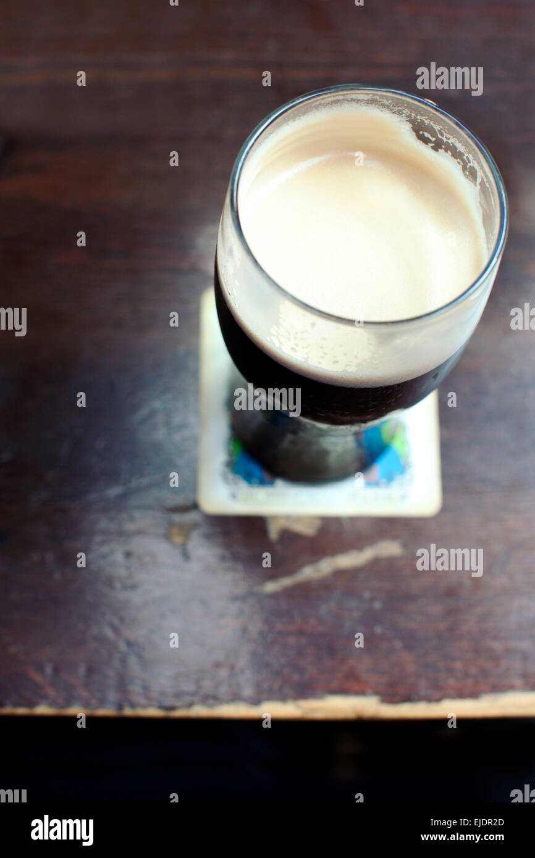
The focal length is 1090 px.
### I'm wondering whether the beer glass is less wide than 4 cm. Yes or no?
no

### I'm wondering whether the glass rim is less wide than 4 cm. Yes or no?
no

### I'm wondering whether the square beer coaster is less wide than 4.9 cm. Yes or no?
no

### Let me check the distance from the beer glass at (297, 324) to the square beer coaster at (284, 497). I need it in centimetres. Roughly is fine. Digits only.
13

